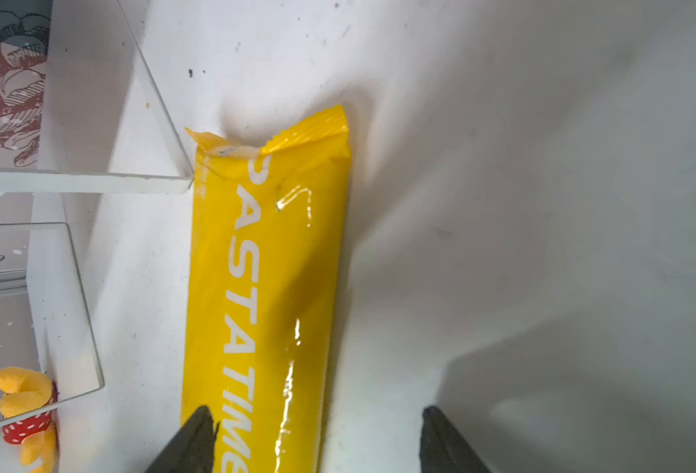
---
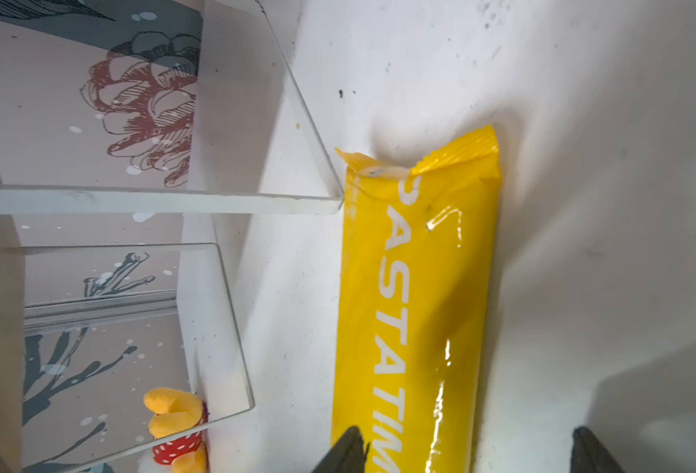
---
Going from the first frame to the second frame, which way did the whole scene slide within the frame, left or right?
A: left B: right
B
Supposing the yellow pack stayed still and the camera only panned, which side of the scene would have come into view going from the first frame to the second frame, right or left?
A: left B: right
A
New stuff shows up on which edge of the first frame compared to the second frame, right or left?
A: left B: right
B
